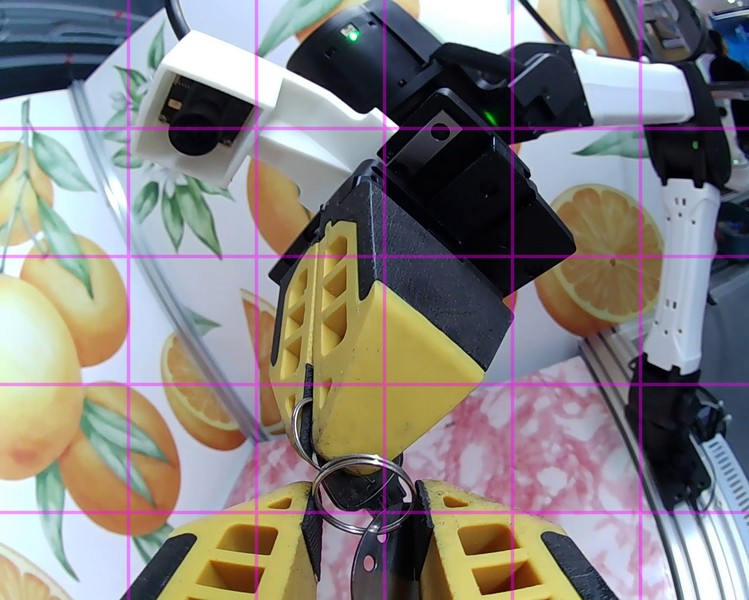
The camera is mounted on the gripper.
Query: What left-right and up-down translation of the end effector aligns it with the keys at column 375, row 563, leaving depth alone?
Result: Right 7 millimeters, down 5 millimeters.
